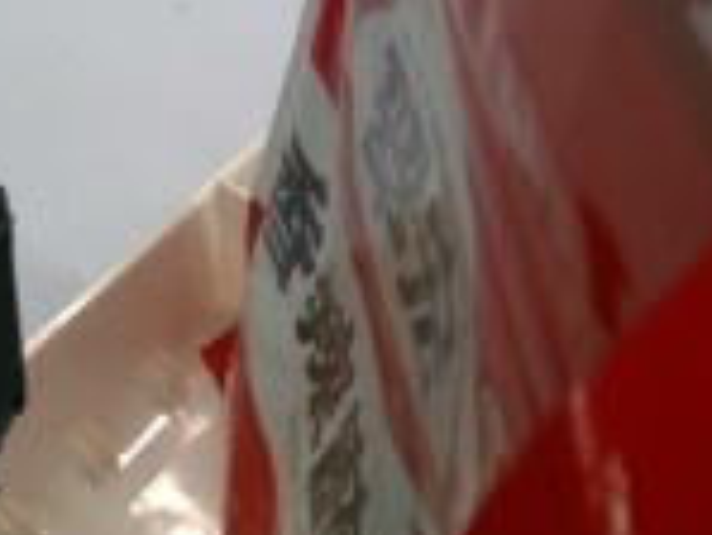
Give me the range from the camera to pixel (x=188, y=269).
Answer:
Somewhere near 258 millimetres.
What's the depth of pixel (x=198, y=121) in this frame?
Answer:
Roughly 338 millimetres.
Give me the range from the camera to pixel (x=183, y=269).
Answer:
The camera is 256 millimetres from pixel (x=183, y=269).
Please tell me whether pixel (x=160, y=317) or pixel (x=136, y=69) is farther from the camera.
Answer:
Pixel (x=136, y=69) is the farther one.
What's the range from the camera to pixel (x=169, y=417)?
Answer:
Close to 268 millimetres.
